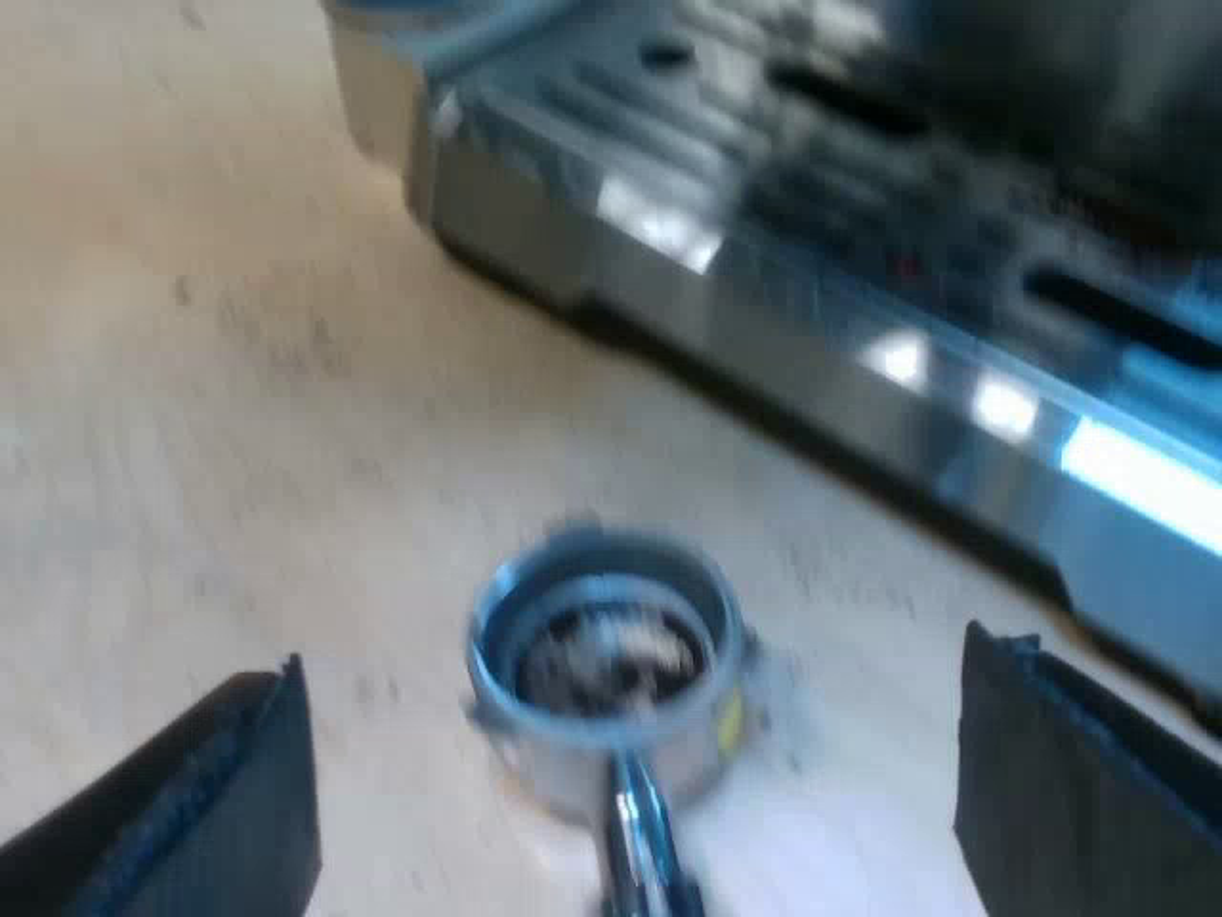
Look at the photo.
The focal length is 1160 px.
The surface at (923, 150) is 5.4 cm above the table.
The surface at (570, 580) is 2.8 cm above the table.
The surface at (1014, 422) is 5.0 cm above the table.
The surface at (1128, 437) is 5.5 cm above the table.
